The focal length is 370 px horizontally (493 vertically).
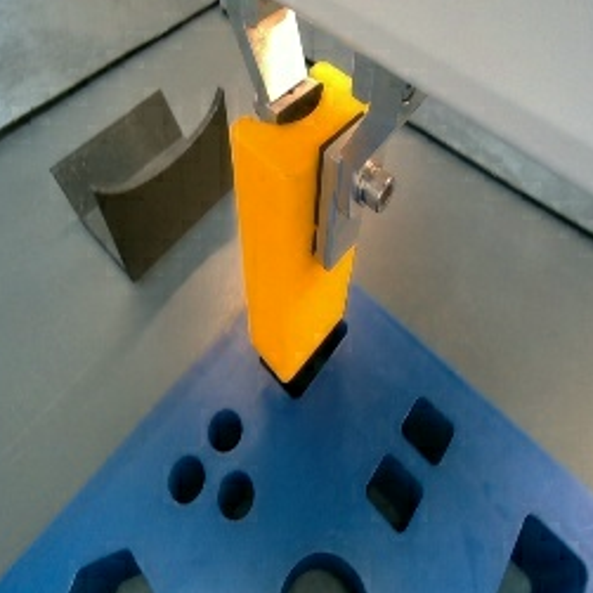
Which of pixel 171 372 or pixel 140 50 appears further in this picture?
pixel 140 50

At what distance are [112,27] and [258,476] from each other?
453 millimetres

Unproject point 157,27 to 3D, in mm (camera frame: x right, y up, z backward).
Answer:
(-182, 264, -475)

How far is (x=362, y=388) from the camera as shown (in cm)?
21.0

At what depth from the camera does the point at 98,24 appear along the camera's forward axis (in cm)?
43.2

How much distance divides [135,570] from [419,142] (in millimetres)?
369

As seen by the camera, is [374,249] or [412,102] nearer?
[412,102]

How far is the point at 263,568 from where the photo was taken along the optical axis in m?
0.17

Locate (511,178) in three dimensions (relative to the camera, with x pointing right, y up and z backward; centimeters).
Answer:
(20.5, 8.4, -35.4)

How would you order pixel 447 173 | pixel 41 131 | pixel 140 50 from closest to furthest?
1. pixel 447 173
2. pixel 41 131
3. pixel 140 50

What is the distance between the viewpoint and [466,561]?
0.17m

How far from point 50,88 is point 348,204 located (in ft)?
1.45

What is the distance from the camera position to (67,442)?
0.802 ft

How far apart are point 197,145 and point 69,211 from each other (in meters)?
0.14

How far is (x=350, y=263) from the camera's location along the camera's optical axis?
175 millimetres

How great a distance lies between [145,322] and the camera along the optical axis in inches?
11.33

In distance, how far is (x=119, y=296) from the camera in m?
0.30

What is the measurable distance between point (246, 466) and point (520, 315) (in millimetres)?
234

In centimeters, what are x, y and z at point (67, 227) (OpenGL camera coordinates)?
(-21.0, 4.7, -33.2)

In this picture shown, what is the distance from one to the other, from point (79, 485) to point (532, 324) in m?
0.34

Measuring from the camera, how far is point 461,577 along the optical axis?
0.17 metres

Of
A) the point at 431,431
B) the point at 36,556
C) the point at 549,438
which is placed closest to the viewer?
the point at 36,556

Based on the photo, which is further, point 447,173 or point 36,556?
point 447,173
